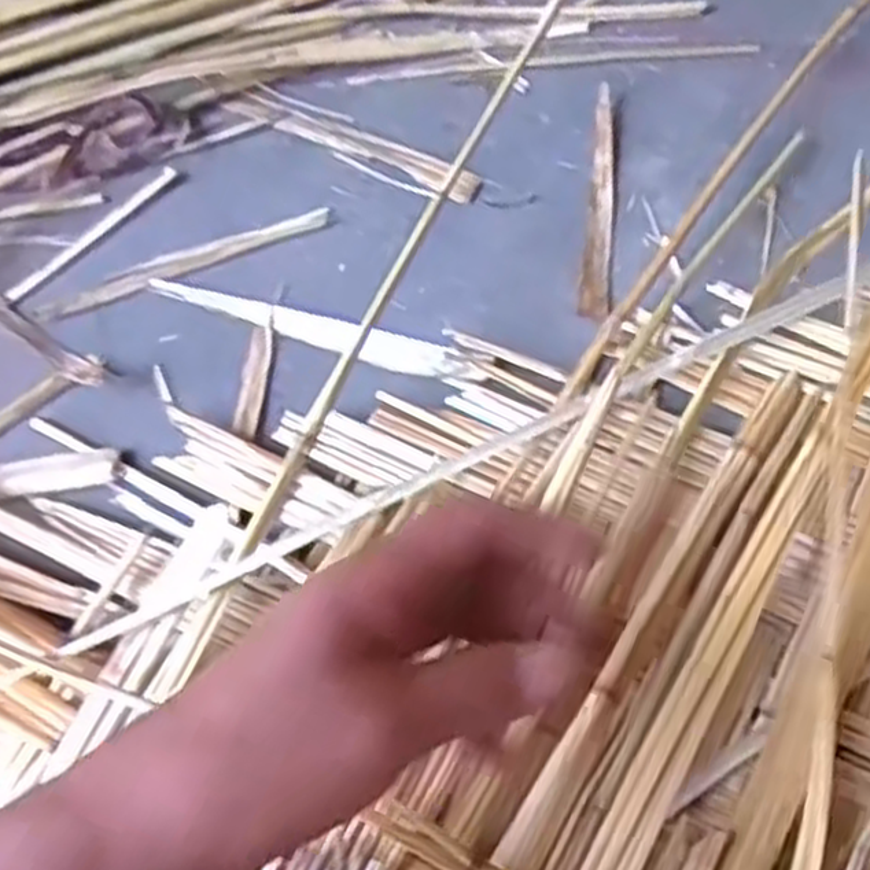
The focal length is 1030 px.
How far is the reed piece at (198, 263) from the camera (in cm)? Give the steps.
Opposite edges: (32, 317), (330, 211)
Actual size ≈ 16.5 cm
Size in pixels = √((330 - 32)² + (317 - 211)²) = 316 px
Depth = focal length × actual size / size in pixels = 1030 × 16.5 / 316 = 53.8 cm
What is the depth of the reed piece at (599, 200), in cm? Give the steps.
Opposite edges: (604, 82), (592, 320)
Actual size ≈ 12.5 cm
Size in pixels = √((604 - 592)² + (320 - 82)²) = 238 px
Depth = focal length × actual size / size in pixels = 1030 × 12.5 / 238 = 54.1 cm
